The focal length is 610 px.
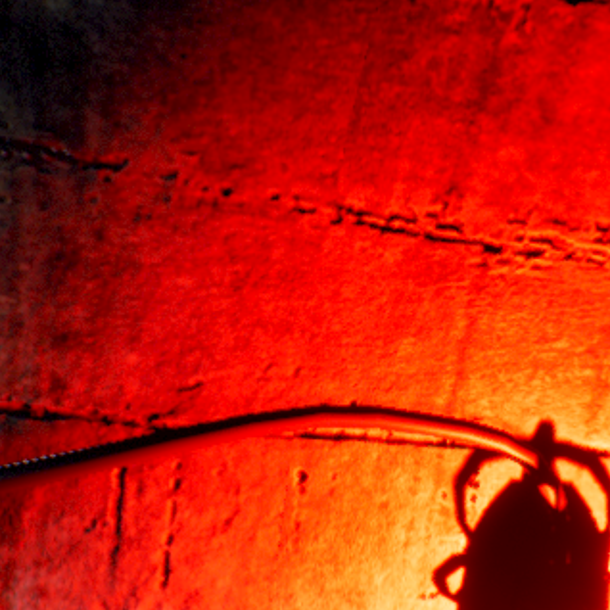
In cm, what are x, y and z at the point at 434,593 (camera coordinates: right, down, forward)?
(21, 46, 95)

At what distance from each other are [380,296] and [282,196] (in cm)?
19

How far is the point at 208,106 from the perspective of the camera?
2.44ft

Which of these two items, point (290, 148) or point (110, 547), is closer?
point (290, 148)

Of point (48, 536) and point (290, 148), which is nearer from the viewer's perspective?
point (290, 148)

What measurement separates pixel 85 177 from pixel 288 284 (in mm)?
273

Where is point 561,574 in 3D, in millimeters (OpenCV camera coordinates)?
(404, 425, 909)

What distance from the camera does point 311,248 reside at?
823 mm

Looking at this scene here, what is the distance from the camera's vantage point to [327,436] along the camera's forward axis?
899mm

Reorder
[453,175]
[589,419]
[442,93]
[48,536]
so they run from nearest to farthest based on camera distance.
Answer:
[442,93], [453,175], [48,536], [589,419]

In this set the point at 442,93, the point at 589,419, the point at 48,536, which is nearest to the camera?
the point at 442,93

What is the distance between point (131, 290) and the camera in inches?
32.5

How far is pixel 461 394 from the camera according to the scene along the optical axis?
906mm

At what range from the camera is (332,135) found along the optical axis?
2.50ft

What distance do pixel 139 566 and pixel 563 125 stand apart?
827 millimetres

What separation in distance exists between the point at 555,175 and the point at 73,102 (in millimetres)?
599

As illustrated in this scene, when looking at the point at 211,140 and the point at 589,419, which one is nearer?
the point at 211,140

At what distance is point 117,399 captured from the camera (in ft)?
2.81

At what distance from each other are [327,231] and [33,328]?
39cm

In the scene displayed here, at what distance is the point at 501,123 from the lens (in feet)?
2.47

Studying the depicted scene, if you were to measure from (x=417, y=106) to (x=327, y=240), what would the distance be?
0.21 m

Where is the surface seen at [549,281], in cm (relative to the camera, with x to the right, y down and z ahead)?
(36, -4, 87)

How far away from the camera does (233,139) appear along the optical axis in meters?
0.76
